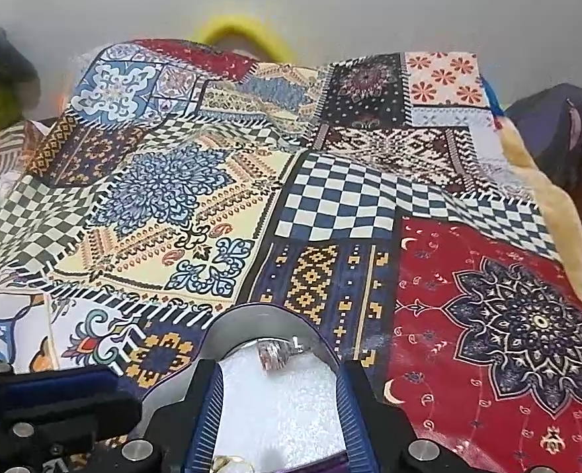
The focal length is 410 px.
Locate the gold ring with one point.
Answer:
(231, 464)

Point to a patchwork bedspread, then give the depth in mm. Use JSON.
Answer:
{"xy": [188, 206], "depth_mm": 323}

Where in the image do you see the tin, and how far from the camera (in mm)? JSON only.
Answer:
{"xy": [261, 325], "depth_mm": 204}

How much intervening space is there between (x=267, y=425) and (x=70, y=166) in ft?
1.584

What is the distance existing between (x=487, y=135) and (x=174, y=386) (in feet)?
1.772

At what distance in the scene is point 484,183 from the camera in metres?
0.402

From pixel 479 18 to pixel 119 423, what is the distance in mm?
1448

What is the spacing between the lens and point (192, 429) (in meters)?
0.082

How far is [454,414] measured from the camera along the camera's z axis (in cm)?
17.0

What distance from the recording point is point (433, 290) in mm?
234

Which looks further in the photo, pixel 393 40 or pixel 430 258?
pixel 393 40

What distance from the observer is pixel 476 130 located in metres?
0.544

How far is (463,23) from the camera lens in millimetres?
1142

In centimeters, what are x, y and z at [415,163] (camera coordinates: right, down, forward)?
(15.8, -9.4, 50.0)

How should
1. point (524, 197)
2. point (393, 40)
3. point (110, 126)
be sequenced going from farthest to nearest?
point (393, 40)
point (110, 126)
point (524, 197)

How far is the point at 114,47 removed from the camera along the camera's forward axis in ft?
2.037

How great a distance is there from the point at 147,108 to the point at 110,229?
31.4 centimetres

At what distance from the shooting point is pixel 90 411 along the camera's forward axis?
0.121 meters

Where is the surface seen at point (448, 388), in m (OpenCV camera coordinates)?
(0.079, 0.074, 0.182)

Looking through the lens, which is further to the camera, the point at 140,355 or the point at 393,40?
the point at 393,40
